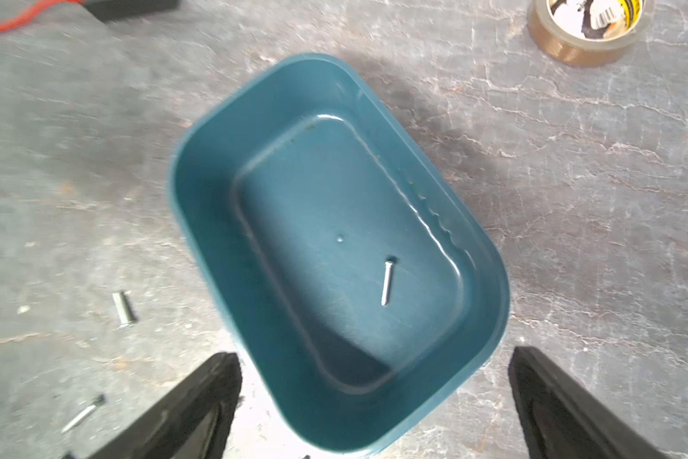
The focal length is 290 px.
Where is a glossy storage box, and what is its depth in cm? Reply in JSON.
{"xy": [307, 188], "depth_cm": 27.5}
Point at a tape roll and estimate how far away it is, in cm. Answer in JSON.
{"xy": [590, 12], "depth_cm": 27.3}
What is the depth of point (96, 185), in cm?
30.3
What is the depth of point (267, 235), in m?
0.267
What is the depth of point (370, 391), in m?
0.227
